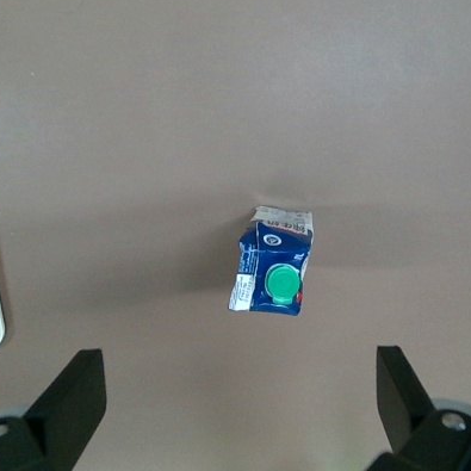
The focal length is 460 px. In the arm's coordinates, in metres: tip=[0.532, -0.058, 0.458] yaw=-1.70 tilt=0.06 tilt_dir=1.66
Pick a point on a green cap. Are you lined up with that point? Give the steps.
Green cap: pixel (283, 277)
Where the gripper would land: (281, 186)
Offset right in the image: about 0.008 m
Offset up in the image: about -0.059 m
Image right, in the arm's axes = (cos(yaw), sin(yaw)) = (cos(-1.70), sin(-1.70)) = (-0.129, -0.992)
Image up, in the arm's axes = (-sin(yaw), cos(yaw)) = (0.992, -0.129)
Move = offset right * image right + offset up * image up = 0.008 * (-0.129, -0.992) + (-0.059) * (0.992, -0.129) = (-0.060, 0.000) m
Goal = tip + move = (0.532, -0.058) + (-0.060, 0.000) = (0.472, -0.058) m
Distance to move = sqrt((-0.060)^2 + 0.000^2) = 0.060 m
Lined up (within 0.02 m)? 0.060 >= 0.02, so no
